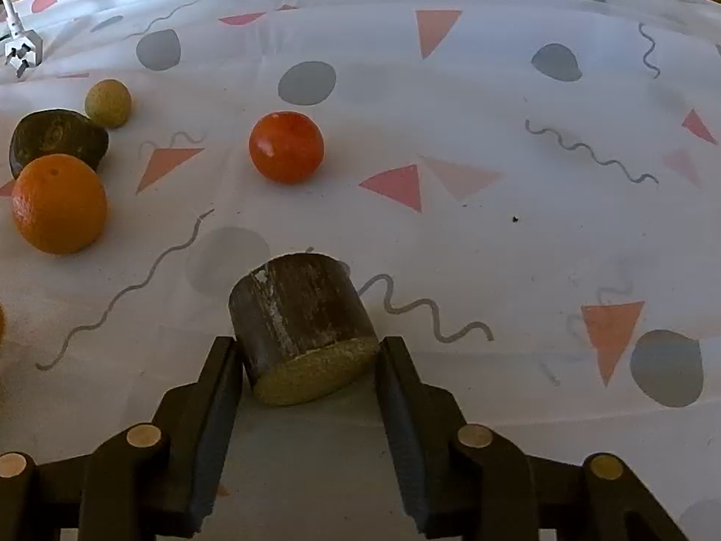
To pick up the short brown-barked chunk at x=298, y=318, how wide is it across? Reply in plain English.
32 mm or so.
What distance is the patterned tablecloth at x=539, y=170 from the camera at? Reply in plain English.
171 mm, roughly.
How far off is the short brown-barked chunk at x=298, y=318 from whoever took this picture? Reply in plain English.
Looks like 105 mm.
